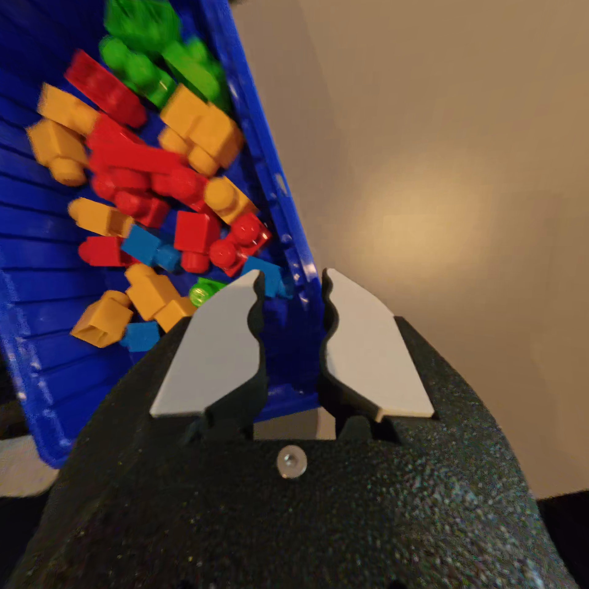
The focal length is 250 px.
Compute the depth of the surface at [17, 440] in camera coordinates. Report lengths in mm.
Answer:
1044 mm
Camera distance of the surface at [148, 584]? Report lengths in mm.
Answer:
36 mm
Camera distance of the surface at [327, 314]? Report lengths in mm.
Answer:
101 mm
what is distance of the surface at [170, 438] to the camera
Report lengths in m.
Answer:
0.056 m
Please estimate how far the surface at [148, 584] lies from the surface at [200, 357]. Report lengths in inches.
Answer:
1.8 in
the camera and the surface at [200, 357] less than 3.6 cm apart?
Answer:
no
